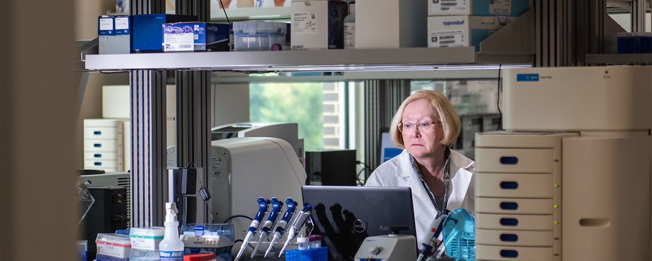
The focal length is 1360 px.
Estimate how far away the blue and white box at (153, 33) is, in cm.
402.4
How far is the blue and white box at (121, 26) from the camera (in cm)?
405.1
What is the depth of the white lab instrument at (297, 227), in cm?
402.2
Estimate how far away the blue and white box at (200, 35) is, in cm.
392.9
